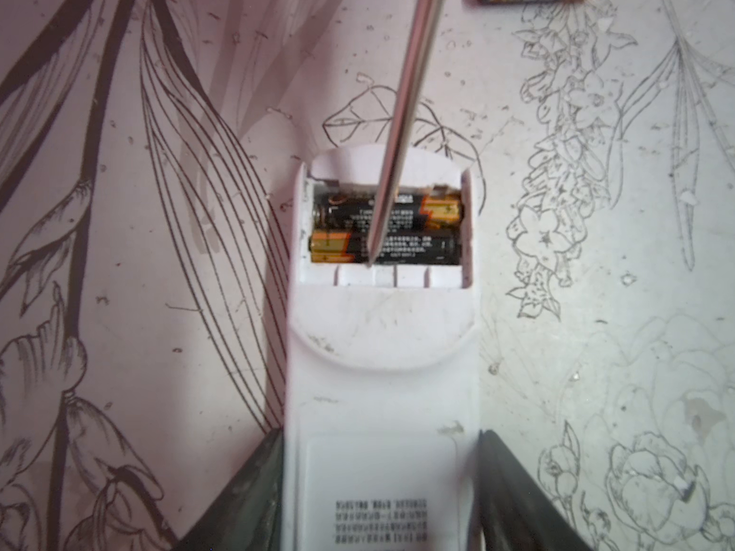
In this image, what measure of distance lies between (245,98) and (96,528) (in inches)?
5.52

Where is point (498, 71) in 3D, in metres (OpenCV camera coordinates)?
(0.050, -0.072, 0.117)

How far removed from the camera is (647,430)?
0.329 ft

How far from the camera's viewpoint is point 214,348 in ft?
0.356

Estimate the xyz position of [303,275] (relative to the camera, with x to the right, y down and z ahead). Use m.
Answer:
(-0.018, 0.000, 0.093)

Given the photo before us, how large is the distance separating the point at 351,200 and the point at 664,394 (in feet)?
0.385

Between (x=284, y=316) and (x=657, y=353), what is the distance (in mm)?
125

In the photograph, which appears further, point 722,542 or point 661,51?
point 661,51

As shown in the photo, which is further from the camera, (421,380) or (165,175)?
(165,175)

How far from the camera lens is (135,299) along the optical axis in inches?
4.39

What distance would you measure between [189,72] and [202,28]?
1.8 cm

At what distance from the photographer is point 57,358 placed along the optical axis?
0.110 m

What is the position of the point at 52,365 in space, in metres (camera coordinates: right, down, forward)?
(-0.103, 0.028, 0.110)

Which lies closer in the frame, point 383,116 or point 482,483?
point 482,483

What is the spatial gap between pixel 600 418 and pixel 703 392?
0.035 metres

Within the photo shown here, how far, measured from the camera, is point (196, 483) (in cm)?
10.4

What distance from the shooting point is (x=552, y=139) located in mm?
113

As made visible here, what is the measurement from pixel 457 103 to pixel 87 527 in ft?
0.584

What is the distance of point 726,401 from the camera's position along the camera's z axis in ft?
0.329

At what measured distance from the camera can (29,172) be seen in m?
0.118

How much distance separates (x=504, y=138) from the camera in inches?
4.48
